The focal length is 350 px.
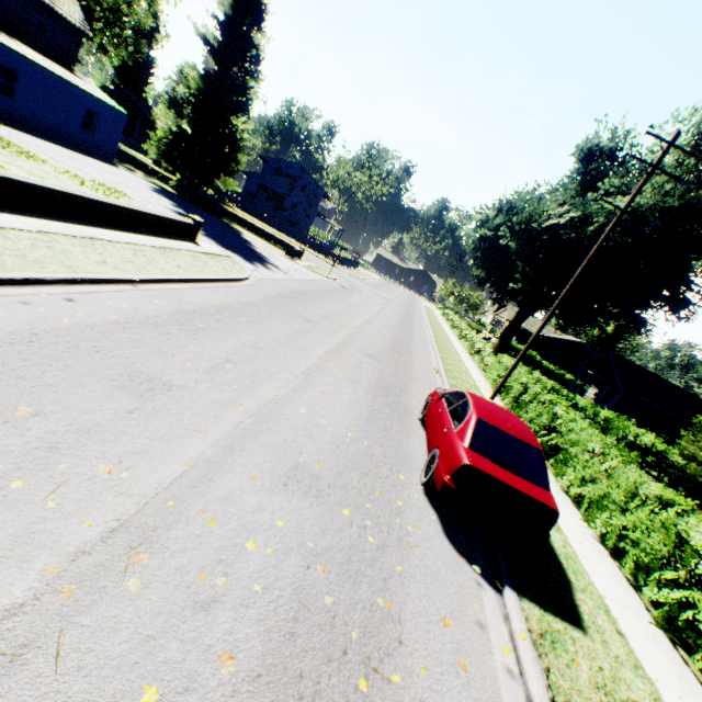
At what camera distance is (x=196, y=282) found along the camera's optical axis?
34.2ft

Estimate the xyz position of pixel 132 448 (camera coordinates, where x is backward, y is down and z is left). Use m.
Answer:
(-3.95, 1.09, 2.46)

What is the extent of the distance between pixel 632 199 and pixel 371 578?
16.3 meters

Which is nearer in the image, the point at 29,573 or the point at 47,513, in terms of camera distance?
the point at 29,573

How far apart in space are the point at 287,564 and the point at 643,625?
20.2 ft

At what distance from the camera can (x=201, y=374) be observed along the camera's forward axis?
19.7 ft

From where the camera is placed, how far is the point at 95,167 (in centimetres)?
1997

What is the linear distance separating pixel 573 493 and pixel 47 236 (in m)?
14.1

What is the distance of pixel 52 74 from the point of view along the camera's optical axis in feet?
66.6

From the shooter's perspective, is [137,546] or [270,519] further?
[270,519]

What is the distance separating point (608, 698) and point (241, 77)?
3382 centimetres

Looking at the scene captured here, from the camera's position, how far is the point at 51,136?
71.9ft

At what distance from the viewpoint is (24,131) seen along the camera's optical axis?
19.0 metres

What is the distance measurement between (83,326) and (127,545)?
405 centimetres

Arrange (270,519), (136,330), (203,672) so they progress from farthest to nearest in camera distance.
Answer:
(136,330)
(270,519)
(203,672)

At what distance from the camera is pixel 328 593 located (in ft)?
11.6

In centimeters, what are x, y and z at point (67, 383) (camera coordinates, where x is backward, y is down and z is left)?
(-433, 40, 350)

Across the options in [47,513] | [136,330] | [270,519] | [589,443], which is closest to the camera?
[47,513]

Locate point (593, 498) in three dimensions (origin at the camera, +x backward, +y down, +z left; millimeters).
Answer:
(-8211, 3451, -5684)

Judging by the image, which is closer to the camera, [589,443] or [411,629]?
[411,629]

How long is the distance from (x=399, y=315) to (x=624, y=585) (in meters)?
23.5

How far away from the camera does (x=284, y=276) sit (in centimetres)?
1822

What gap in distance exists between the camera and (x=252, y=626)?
293 cm
